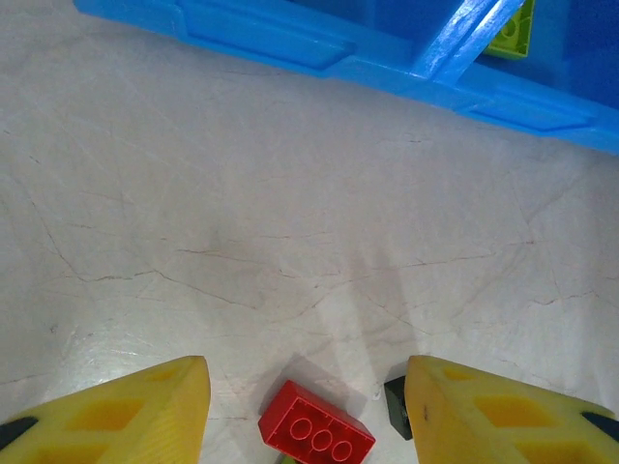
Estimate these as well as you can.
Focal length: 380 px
> I'd like the distance from the camera to point (55,92). Give it in cm. Digits only.
17.6
> In this image, which is closer: point (221,217) or point (492,287)?
point (221,217)
> Could you figure out which of point (292,268) and point (99,300) is farther away?
point (292,268)
> What's the depth of point (282,212) in this frame in cm? Digits only.
21.8
> What's the depth of point (339,221) in this frame in cm? Digits only.
23.0
> how far between point (99,300) and point (339,221)
Give it in cm. Digits only.
13.8
> How far off is point (492,287) from point (282,212) in cm? Digits only.
16.7
